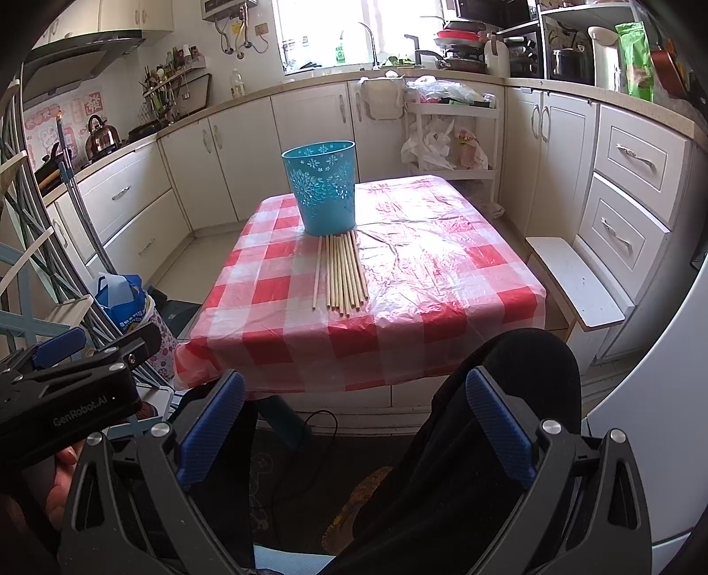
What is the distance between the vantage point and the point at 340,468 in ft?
1.841

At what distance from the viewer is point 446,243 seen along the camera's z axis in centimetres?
43.4

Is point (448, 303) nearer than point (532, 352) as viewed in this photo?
No

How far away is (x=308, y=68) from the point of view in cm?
128.7

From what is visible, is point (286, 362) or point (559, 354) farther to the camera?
point (286, 362)

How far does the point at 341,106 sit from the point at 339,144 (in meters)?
0.830

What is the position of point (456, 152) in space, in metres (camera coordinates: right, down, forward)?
(0.459, -0.653, 1.056)

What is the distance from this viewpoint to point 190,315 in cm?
101.5

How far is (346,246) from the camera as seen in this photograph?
0.459 m

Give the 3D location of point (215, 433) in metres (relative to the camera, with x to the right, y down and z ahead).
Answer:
(-0.050, 0.049, 0.079)

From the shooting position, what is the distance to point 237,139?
45.23 inches

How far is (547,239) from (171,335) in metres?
1.320

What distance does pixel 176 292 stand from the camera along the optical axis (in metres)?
1.176

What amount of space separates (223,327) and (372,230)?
31.0 cm

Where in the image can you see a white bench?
[575,283]

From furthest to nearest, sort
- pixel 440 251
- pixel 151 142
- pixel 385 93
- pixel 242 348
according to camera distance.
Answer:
pixel 151 142, pixel 385 93, pixel 440 251, pixel 242 348

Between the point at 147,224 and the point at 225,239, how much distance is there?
1.670 ft

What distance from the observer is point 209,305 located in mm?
377
